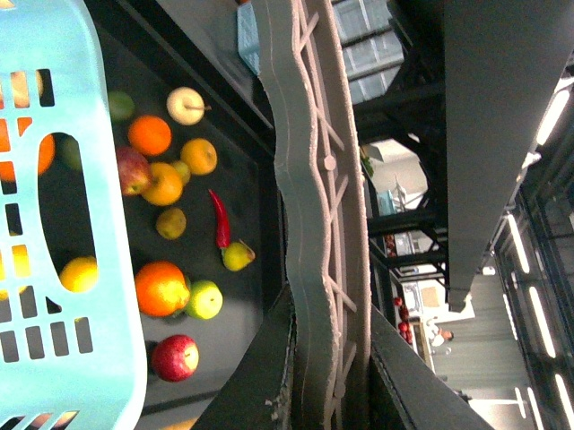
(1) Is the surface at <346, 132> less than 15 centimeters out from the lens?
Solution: Yes.
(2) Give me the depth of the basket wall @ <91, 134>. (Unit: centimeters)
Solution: 23.9 centimeters.
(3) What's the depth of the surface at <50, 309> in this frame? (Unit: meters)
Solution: 0.250 meters.
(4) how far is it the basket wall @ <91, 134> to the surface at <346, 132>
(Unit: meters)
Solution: 0.222 meters.
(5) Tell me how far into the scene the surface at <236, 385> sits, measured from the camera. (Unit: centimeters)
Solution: 6.2 centimeters.
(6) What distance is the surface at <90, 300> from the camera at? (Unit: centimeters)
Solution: 24.3 centimeters.
